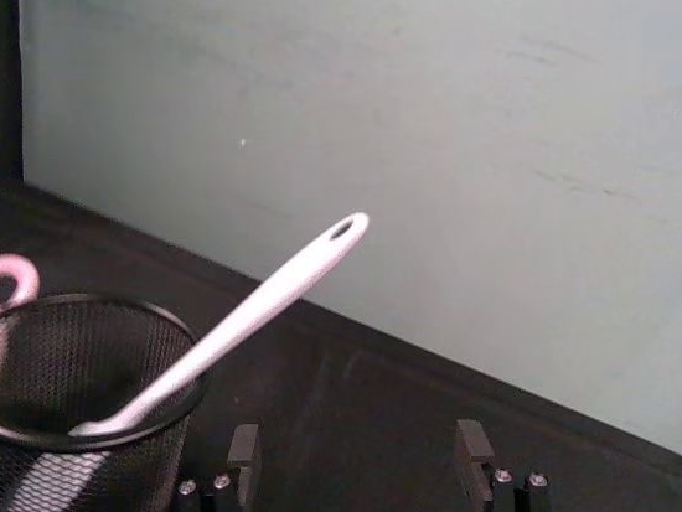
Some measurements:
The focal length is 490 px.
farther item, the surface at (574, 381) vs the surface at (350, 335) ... The surface at (574, 381)
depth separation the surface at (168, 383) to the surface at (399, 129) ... 506 mm
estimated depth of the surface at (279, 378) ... 362 mm
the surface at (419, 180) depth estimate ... 709 mm
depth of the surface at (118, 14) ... 737 mm
